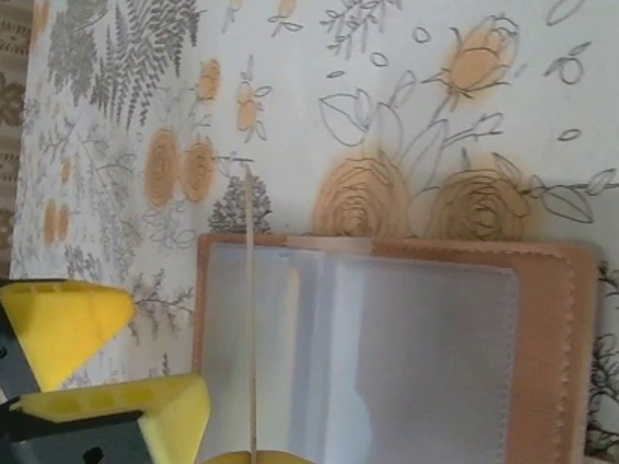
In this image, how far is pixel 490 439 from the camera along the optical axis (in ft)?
0.43

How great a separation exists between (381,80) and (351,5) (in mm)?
31

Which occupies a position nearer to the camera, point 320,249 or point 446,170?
point 446,170

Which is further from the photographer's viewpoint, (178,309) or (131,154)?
(131,154)

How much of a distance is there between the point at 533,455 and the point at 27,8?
0.69 metres

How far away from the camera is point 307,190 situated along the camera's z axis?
0.20 metres

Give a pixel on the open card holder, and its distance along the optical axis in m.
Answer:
(544, 396), 0.123 m

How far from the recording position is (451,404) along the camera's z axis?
13.7cm

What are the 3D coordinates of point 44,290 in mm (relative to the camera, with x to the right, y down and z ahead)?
(-127, 28, 269)

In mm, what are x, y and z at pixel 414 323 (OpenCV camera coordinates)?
(26, 23, 148)

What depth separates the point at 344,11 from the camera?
0.19 meters

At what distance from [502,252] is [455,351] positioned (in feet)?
0.08

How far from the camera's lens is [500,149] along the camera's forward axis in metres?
0.14

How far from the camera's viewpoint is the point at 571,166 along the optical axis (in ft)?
0.42

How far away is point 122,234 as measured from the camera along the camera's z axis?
12.91 inches

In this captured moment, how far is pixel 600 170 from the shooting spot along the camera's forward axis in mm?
124

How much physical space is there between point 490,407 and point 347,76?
0.348 ft

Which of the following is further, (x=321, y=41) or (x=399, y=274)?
(x=321, y=41)
